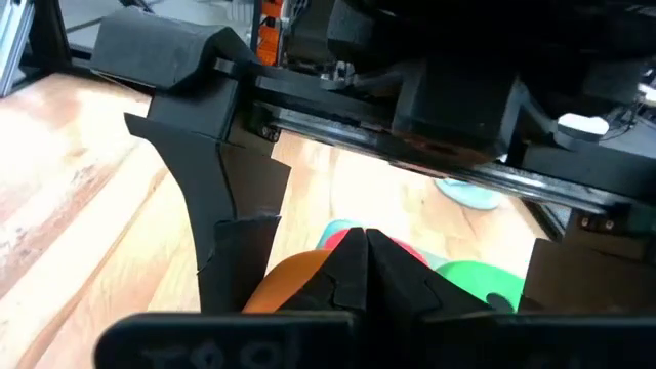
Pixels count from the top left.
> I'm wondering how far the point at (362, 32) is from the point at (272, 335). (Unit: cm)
6.6 cm.
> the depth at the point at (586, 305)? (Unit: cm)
11.4 cm.
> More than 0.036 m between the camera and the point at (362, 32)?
Yes.
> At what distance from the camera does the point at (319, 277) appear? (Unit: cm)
7.3 cm.
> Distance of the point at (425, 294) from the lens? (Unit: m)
0.065 m.
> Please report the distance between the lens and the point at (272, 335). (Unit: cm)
3.7 cm.
